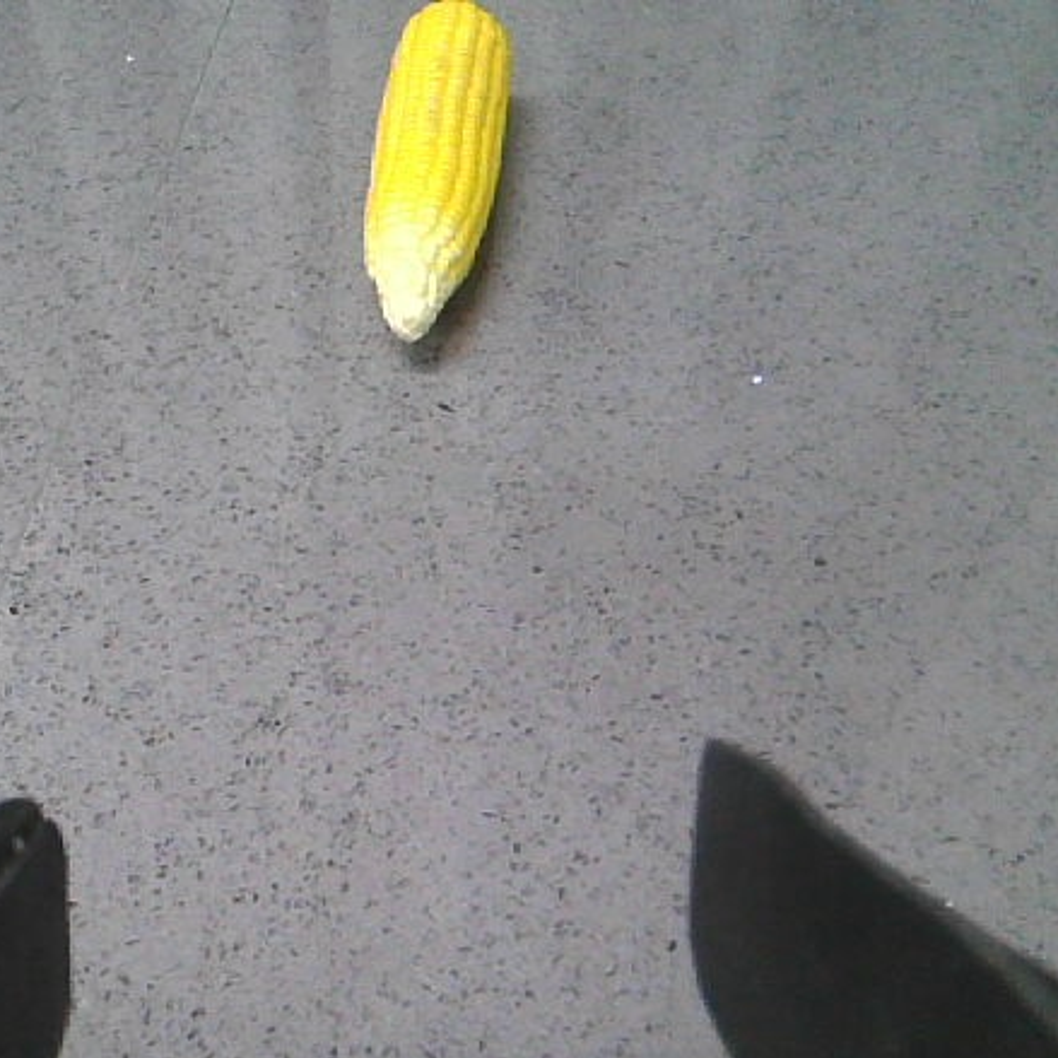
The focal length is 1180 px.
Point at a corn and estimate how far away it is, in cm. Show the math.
Pixel: (437, 157)
Endpoints: (371, 162), (500, 180)
Apparent size = √((500 − 371)² + (180 − 162)²) = 130 px
Physical size ≈ 4.7 cm
Depth = focal length × physical size ÷ apparent size = 1180 × 4.7 ÷ 130 = 42.7 cm
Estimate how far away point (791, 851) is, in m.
0.096
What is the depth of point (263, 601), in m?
0.340
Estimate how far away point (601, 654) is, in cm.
32.8
